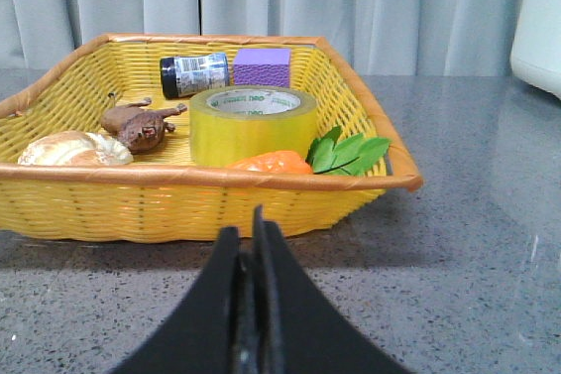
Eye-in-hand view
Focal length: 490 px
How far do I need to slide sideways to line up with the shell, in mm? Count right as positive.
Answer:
-111
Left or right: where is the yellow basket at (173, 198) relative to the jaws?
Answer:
left
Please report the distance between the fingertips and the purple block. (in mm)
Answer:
402
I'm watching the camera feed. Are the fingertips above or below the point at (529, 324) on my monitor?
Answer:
Above
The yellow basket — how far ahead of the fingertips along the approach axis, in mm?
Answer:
142
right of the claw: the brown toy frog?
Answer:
No
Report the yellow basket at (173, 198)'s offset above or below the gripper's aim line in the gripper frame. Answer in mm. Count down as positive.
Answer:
61
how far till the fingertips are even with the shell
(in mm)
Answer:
190
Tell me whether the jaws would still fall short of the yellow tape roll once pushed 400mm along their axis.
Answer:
No
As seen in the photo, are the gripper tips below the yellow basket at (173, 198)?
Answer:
Yes
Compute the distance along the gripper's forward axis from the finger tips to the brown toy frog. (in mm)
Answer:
299
